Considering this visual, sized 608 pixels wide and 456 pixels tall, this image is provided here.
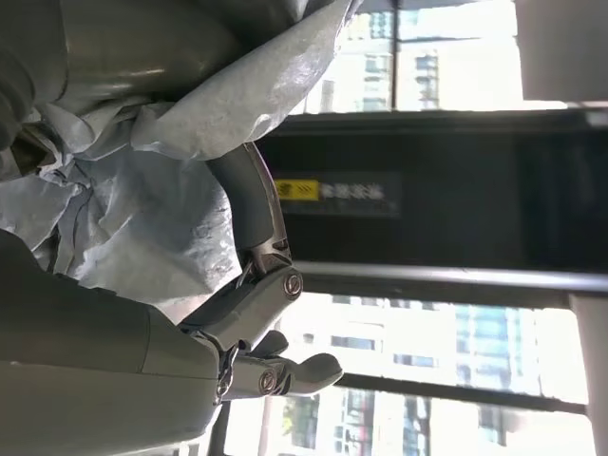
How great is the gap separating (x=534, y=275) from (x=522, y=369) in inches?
57.02

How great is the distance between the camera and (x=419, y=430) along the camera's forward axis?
1.551 m

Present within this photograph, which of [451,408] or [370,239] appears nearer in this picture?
[370,239]

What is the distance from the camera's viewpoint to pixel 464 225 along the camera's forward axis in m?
0.349

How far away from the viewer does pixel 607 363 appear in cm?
132.1

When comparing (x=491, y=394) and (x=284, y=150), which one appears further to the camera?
(x=491, y=394)

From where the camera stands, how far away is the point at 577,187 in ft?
1.120

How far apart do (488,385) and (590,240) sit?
56.31 inches

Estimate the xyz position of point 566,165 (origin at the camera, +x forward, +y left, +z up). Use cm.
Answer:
(35.0, -21.4, 5.1)

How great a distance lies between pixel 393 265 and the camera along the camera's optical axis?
0.349 metres

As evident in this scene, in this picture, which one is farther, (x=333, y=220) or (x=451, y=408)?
(x=451, y=408)

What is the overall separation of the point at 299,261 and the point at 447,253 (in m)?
0.125

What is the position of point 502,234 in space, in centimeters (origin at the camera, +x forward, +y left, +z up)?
(33.9, -15.8, -0.5)

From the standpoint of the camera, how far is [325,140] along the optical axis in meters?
0.409

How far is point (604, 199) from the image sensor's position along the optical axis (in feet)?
1.094

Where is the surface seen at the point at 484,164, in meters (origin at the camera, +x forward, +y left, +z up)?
(0.366, -0.155, 0.055)

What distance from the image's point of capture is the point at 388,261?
0.351 metres

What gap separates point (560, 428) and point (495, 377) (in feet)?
0.787

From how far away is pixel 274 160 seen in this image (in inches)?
16.16

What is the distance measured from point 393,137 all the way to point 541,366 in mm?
1493

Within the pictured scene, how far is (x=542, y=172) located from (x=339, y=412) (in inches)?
59.61
